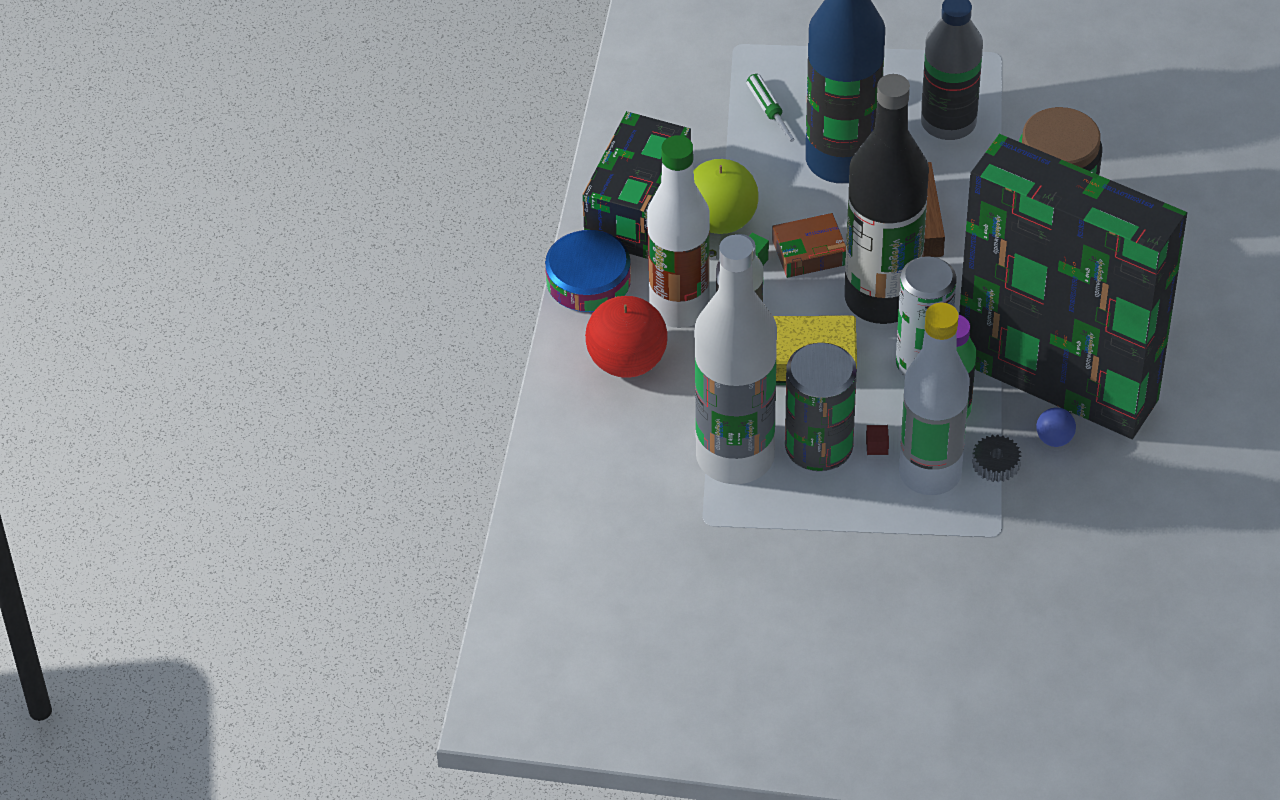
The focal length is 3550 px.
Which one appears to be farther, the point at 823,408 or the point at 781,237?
the point at 781,237

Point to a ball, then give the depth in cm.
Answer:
(1056, 427), 339.3 cm

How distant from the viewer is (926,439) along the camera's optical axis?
332.1 cm

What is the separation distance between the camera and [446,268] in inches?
186.91

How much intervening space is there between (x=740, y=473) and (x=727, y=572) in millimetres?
106

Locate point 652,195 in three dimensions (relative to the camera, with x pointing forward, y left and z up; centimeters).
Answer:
(353.7, -1.2, 20.4)

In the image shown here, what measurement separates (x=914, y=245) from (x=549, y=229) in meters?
1.401

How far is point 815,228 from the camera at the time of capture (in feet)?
11.711

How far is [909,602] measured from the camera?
10.859ft

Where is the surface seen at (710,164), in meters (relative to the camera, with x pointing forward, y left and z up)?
(3.567, -0.071, 0.236)

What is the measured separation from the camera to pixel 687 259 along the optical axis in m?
3.444

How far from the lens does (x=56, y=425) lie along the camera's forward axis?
15.067ft

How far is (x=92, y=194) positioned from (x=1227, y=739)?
7.070ft

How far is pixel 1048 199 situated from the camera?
3.251 m

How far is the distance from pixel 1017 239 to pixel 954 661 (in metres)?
0.396

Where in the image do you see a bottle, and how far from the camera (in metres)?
(678,239), 3.420 metres

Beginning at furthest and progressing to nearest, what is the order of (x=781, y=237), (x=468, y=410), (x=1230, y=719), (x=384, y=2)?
(x=384, y=2) → (x=468, y=410) → (x=781, y=237) → (x=1230, y=719)

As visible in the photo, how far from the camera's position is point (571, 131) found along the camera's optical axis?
4.899 metres

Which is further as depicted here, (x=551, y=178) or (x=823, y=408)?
(x=551, y=178)
